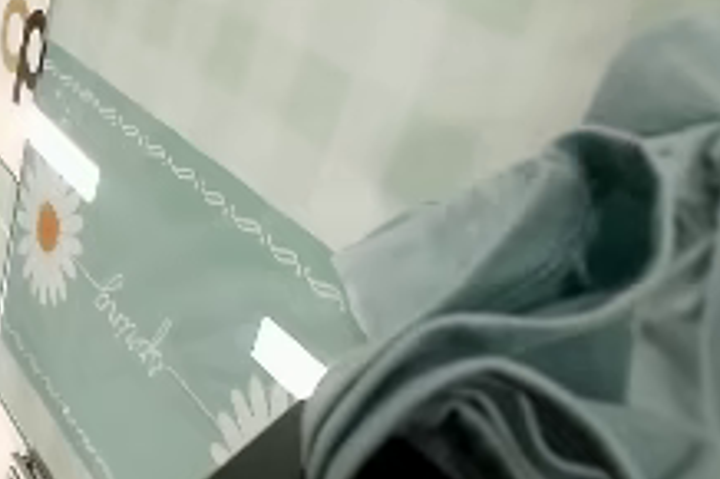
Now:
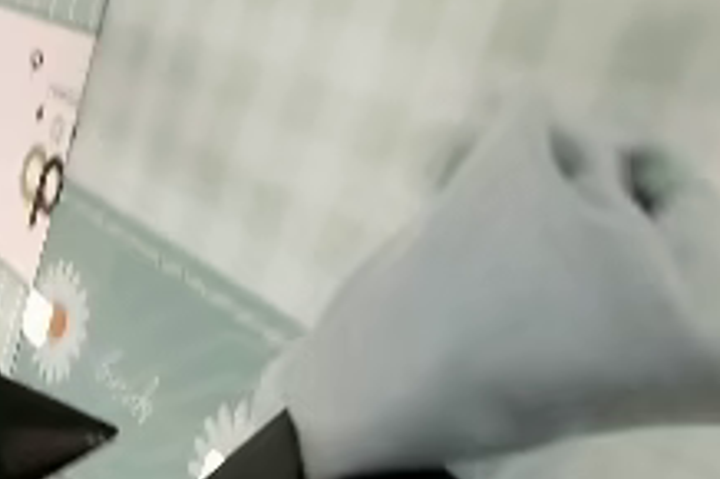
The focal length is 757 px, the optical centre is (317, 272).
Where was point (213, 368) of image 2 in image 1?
[237, 318]
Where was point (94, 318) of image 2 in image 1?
[89, 229]
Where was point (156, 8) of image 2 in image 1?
out of view
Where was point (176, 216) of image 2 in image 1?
[185, 95]
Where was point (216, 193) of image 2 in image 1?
[237, 63]
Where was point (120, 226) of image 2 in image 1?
[115, 106]
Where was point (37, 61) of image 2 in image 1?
out of view
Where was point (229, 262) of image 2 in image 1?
[257, 168]
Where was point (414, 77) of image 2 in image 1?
out of view
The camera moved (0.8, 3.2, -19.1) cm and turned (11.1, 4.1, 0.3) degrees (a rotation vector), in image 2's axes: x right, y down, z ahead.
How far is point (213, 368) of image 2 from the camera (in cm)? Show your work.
In image 1: (237, 318)
Lens distortion: small
Without the rotation = (237, 318) rotated by (-11.1, -4.1, -0.3) degrees = (179, 471)
Shift in y = 471 − 368 = 103 px
Pixels from centre = 471 − 272 = 199 px
Depth = (focal length × move down − pixels from centre × move ahead) ÷ shift = (757 × 3.2 − 199 × (-19.1)) ÷ 103 = (2422.4 − (-3800.9)) ÷ 103 = 6223.3 ÷ 103 = 60.4 cm
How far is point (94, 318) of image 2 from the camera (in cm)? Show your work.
In image 1: (89, 229)
Lens distortion: small
Without the rotation = (89, 229) rotated by (-11.1, -4.1, -0.3) degrees = (26, 379)
Shift in x = 26 − 94 = -68 px
Pixels from centre = 26 − 317 = -291 px
Depth = (focal length × move right − pixels from centre × move ahead) ÷ shift = (757 × 0.8 − (-291) × (-19.1)) ÷ (-68) = (605.6 − 5558.1) ÷ (-68) = -4952.5 ÷ (-68) = 72.8 cm
